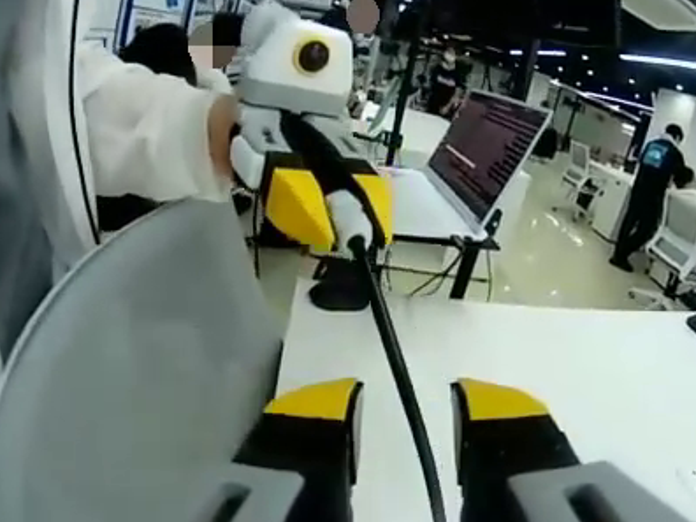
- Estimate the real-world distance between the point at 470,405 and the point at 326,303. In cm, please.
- 53 centimeters
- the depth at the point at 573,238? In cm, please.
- 353 centimeters
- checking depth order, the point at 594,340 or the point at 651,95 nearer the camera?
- the point at 594,340
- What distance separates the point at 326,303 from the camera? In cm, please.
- 62 centimeters
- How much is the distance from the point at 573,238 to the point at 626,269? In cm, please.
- 75 centimeters
